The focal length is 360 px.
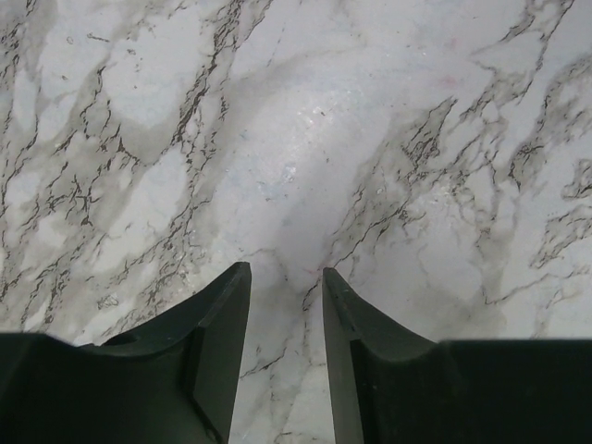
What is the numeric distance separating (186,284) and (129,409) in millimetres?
140

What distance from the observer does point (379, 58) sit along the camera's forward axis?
188 mm

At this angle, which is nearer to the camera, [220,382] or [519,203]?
[220,382]

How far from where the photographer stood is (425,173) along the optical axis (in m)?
0.191

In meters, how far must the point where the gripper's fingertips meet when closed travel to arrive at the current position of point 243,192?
0.057

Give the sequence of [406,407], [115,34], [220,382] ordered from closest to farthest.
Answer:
[406,407], [220,382], [115,34]

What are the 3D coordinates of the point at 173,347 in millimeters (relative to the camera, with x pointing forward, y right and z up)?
(67, -23, -23)

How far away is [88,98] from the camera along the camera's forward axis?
18.2cm

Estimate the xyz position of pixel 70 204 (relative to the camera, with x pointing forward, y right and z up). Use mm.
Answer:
(184, -116, 11)

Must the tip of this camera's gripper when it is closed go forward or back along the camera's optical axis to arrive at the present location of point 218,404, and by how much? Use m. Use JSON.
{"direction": "back", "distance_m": 0.056}

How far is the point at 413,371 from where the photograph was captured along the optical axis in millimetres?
38

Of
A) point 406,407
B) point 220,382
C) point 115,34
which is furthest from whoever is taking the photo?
point 115,34

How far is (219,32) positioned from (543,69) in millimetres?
172

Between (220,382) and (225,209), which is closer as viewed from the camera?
(220,382)

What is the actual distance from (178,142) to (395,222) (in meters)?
0.120

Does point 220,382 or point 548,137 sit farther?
point 548,137

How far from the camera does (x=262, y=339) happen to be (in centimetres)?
19.1

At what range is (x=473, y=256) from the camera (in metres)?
0.194

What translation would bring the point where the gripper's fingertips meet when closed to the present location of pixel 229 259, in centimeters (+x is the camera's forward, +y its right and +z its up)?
(3.9, -2.9, 0.2)

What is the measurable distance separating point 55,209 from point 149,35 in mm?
101

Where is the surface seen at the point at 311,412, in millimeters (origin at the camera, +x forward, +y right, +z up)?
(194, 7, -100)

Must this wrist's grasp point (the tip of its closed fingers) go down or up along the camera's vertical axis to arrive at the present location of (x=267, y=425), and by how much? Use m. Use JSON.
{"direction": "down", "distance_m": 0.088}

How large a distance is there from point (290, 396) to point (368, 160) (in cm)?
13.2

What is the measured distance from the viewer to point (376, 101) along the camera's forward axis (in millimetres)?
188

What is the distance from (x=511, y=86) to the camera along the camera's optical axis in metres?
0.191

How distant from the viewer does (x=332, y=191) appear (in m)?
0.189

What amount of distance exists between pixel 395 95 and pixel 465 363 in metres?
0.179
